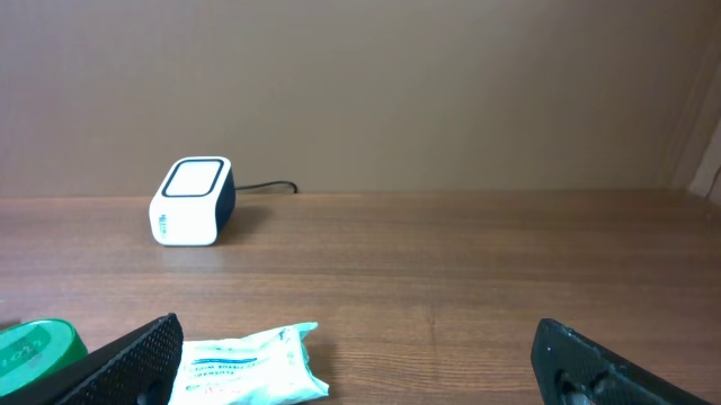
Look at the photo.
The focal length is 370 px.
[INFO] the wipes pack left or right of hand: Left
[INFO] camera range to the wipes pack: 272 mm
